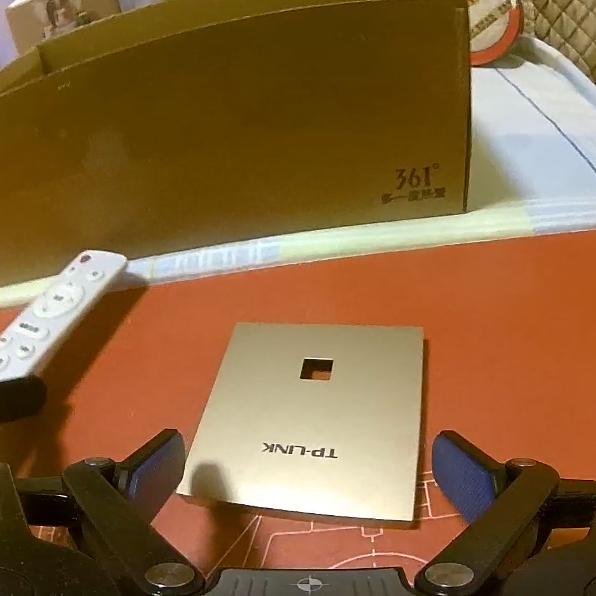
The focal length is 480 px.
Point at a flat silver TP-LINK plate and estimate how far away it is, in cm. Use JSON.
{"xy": [310, 425], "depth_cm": 17.5}
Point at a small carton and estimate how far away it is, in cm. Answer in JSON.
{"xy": [68, 7], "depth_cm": 38.3}
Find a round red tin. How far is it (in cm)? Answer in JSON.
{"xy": [489, 11], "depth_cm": 39.4}
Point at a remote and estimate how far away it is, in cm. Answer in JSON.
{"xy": [49, 321], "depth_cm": 21.4}
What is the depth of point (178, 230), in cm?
26.2
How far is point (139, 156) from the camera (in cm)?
22.3
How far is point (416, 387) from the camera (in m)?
0.179
